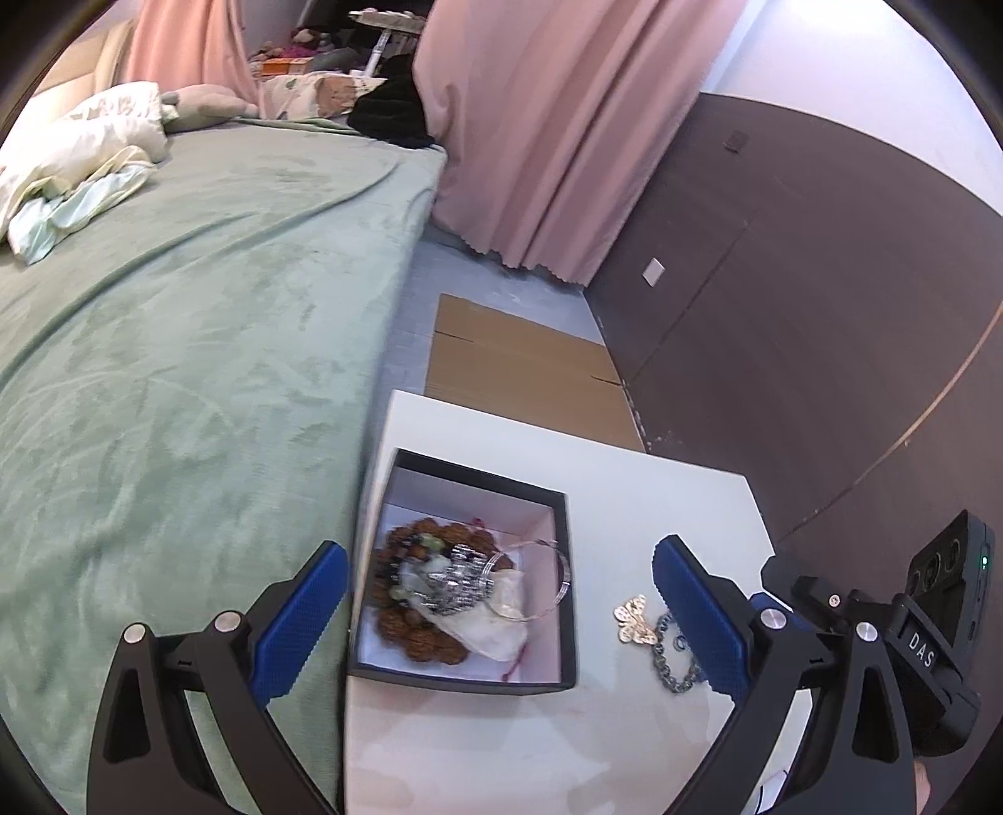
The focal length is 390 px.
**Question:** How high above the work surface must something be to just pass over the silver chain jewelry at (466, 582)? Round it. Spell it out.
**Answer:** Three centimetres.

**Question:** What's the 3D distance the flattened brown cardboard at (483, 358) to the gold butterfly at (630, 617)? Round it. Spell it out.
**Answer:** Ninety-six centimetres.

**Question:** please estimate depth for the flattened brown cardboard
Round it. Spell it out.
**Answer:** One hundred fourteen centimetres.

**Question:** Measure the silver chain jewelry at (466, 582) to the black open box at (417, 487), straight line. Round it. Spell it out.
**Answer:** Six centimetres.

